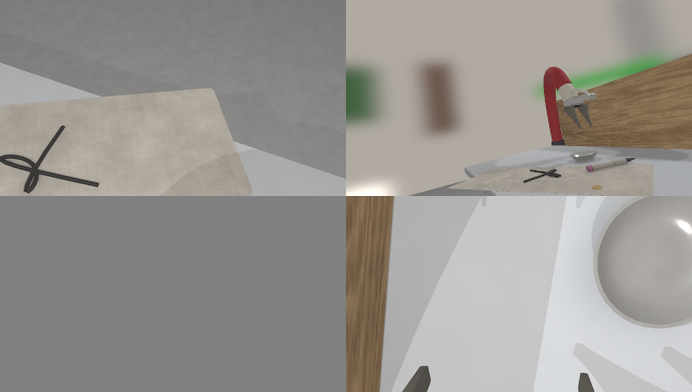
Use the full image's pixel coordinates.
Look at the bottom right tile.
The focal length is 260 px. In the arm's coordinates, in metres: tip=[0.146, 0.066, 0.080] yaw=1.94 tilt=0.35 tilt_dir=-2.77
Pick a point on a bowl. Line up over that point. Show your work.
Bowl: at (647, 261)
Going straight down, the gripper lands at: (516, 317)
Gap right in the picture ≈ 0.101 m
Gap up in the picture ≈ 0.050 m
Picture right, in the arm's axes = (cos(yaw), sin(yaw)) = (cos(1.94), sin(1.94)) = (-0.361, 0.933)
Picture up, in the arm's axes = (-sin(yaw), cos(yaw)) = (-0.933, -0.361)
Move = gap right · picture right + gap up · picture up = 0.101 · (-0.361, 0.933) + 0.050 · (-0.933, -0.361) = (-0.083, 0.076) m
Target = tip + move = (0.146, 0.066) + (-0.083, 0.076) = (0.063, 0.142) m
Distance to move = √((-0.083)² + 0.076²) = 0.113 m
Already lined up (within 0.02 m)? 0.113 ≥ 0.02, so no
